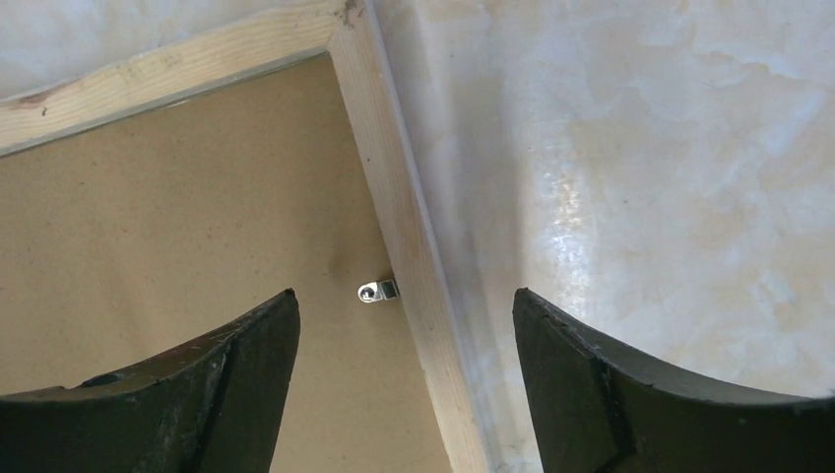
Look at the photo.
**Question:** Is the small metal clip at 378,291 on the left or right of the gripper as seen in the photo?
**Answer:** left

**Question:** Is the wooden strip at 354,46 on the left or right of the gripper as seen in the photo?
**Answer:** left

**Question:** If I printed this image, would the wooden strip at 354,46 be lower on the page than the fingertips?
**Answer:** no

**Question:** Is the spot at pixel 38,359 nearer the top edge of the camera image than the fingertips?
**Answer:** no

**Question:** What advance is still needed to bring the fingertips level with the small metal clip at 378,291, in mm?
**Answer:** 12

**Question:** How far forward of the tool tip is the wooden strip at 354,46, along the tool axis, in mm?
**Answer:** 54

